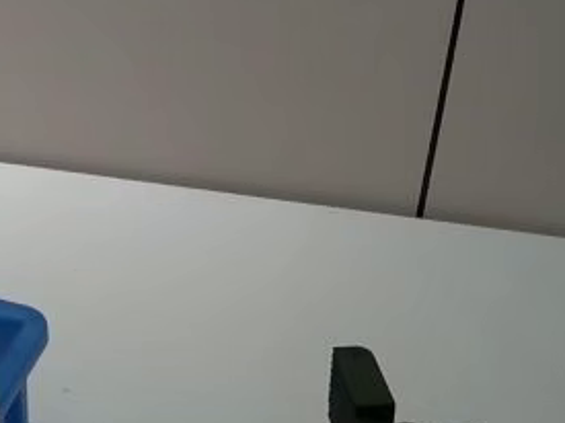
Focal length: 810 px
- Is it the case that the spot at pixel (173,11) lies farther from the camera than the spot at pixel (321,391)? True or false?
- true
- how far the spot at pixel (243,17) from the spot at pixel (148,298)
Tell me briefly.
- It comes to 0.188 m.
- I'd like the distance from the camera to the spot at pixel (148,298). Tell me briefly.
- Roughly 0.445 m.
